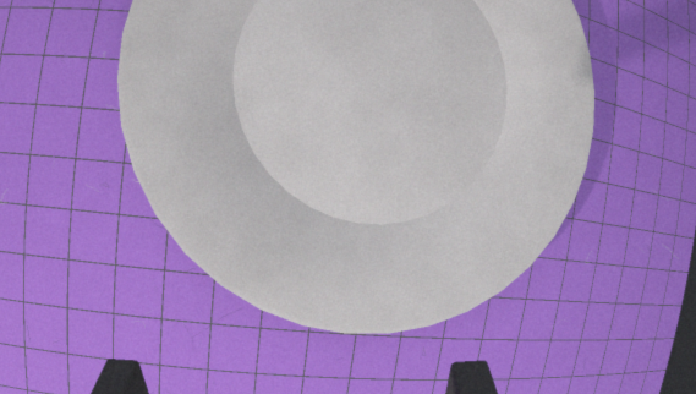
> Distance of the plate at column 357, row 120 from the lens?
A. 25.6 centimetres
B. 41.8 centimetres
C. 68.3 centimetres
A.
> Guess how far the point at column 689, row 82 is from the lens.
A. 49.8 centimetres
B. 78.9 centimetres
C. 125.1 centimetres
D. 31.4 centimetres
D.
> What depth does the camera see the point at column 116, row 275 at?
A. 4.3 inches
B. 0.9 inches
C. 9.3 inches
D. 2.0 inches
C.
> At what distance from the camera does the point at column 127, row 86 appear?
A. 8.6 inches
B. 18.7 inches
A.
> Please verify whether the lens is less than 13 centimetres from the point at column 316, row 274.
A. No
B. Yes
A.
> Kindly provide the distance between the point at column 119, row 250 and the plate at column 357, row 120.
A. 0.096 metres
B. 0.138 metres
B.
